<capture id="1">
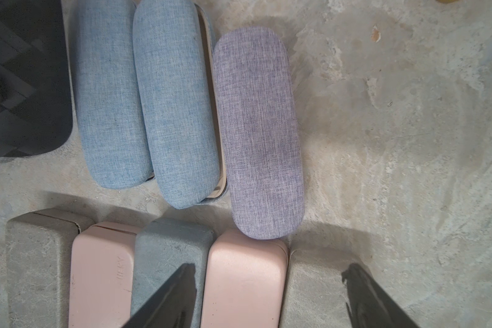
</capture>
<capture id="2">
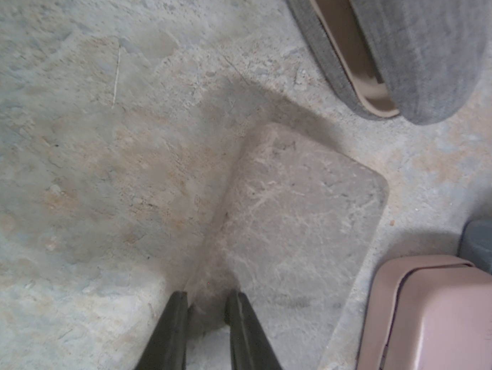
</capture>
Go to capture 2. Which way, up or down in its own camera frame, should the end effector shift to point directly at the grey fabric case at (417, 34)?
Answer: up
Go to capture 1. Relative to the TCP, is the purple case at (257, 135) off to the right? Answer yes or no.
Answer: no
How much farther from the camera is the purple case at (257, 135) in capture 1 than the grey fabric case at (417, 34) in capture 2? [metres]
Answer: 0.082
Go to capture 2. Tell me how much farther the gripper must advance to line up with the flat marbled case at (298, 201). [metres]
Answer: 0.015
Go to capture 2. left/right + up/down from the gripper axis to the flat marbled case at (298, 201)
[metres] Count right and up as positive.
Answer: 0.033, 0.034
